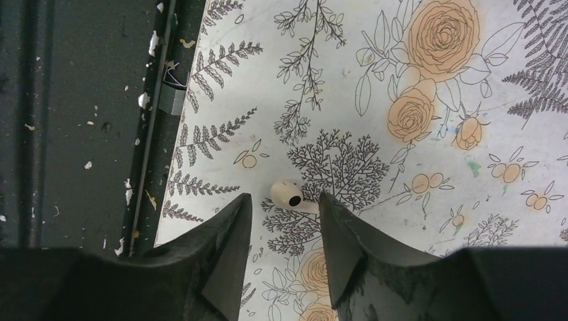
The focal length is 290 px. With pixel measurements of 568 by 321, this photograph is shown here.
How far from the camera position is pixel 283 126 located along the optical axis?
0.488ft

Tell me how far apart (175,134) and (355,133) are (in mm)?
93

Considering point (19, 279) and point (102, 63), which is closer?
point (19, 279)

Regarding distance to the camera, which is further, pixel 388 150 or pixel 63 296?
pixel 388 150

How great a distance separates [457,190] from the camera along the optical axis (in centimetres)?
17.7

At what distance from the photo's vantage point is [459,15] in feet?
0.465

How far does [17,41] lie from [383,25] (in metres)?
0.160

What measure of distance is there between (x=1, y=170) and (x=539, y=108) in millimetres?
285

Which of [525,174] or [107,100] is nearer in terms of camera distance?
[107,100]

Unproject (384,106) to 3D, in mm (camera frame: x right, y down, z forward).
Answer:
(51, -30, 153)

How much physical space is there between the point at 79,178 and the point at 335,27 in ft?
0.476

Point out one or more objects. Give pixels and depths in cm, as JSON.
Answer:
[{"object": "black base rail", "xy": [80, 120], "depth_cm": 13.3}, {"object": "whitish earbud", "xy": [288, 194], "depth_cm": 16.1}]

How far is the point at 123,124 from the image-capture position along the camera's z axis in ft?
0.449

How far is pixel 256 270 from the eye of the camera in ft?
0.581

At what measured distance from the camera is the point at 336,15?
0.134m

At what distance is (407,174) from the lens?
16.9 centimetres

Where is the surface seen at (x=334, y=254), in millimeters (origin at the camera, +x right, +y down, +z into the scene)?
(17, 32, 103)

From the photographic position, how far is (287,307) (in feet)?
0.625
